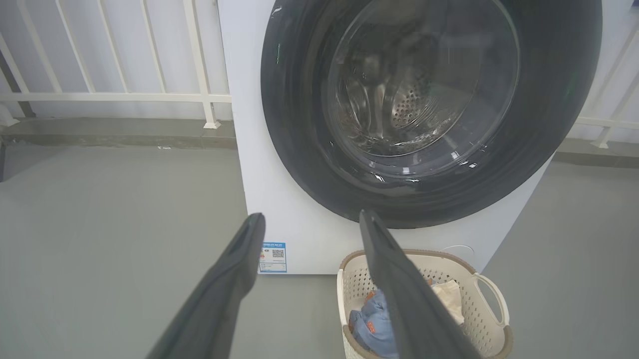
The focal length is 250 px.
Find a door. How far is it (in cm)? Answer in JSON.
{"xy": [299, 150], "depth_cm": 41.1}
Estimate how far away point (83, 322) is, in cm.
52.6
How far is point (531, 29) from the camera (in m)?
0.32
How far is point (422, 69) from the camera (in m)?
0.41
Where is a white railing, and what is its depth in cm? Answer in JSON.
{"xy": [115, 97], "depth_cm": 117.6}
